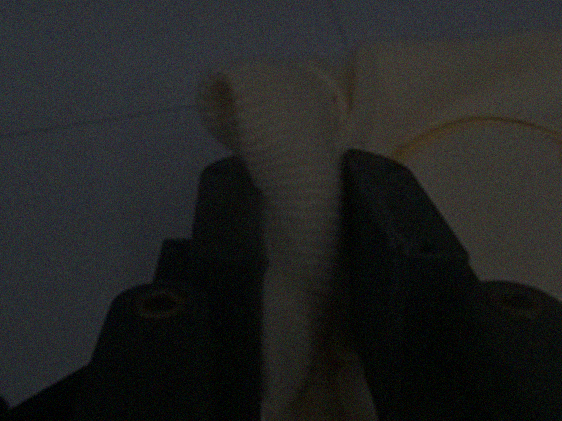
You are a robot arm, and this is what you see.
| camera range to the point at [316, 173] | 9.6 cm |
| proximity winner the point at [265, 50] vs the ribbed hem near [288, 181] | the ribbed hem near [288, 181] |
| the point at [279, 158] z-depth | 9.6 cm |
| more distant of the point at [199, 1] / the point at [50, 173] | the point at [199, 1] |
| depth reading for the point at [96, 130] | 15.8 cm |
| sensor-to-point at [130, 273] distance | 14.3 cm |
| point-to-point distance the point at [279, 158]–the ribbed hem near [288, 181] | 0.4 cm |
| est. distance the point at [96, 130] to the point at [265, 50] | 5.2 cm |
